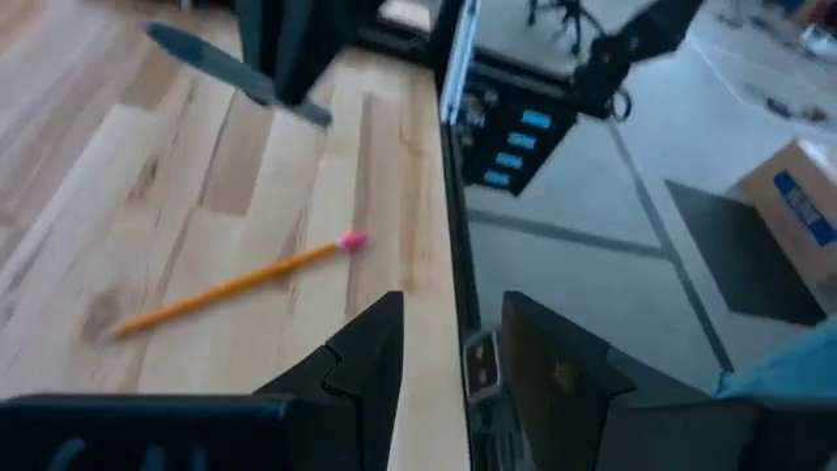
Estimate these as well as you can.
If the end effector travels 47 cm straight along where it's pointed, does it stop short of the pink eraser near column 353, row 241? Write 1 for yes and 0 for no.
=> 0
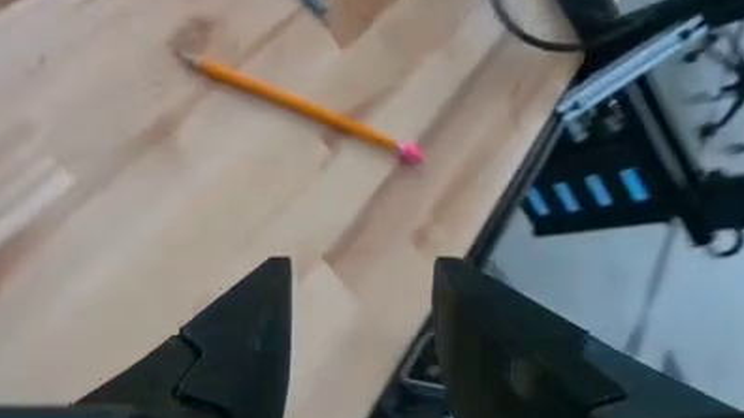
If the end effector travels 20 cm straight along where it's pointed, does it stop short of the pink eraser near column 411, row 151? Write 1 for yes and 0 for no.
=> 1
